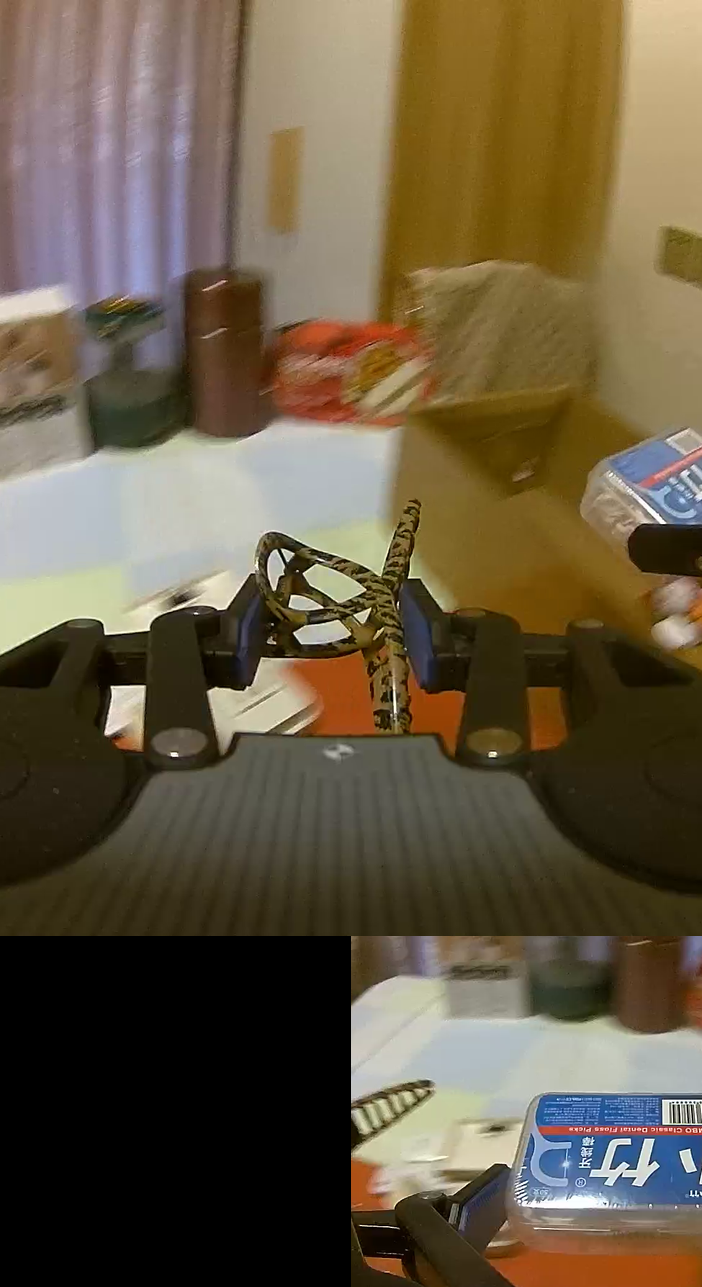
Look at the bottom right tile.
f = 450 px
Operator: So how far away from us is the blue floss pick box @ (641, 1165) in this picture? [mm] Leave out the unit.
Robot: 122
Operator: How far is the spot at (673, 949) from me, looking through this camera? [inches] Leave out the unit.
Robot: 22.3
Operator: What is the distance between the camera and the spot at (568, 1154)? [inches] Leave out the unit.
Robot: 5.1
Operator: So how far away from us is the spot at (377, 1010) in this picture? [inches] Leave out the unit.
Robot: 29.8
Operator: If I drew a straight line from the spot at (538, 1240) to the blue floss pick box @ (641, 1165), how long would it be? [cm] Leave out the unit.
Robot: 3.5
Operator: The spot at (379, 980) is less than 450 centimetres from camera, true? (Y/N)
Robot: Y
